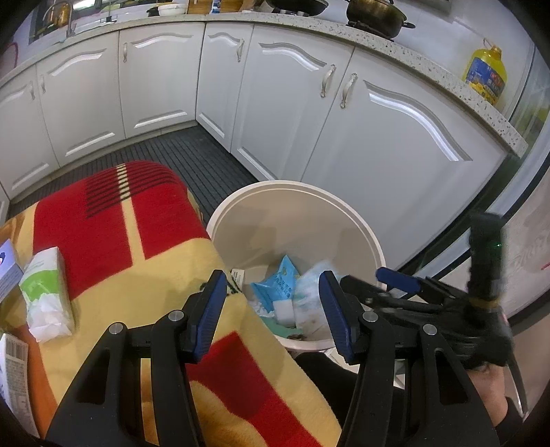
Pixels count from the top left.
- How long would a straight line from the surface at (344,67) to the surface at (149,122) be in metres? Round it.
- 1.08 m.
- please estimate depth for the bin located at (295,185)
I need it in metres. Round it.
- 0.36 m.
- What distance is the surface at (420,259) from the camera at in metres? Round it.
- 0.50 m.
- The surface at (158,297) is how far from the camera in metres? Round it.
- 0.13 m.
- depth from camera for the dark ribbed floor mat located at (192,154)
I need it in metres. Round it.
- 1.04 m.
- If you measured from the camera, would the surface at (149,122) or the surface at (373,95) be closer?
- The surface at (373,95).
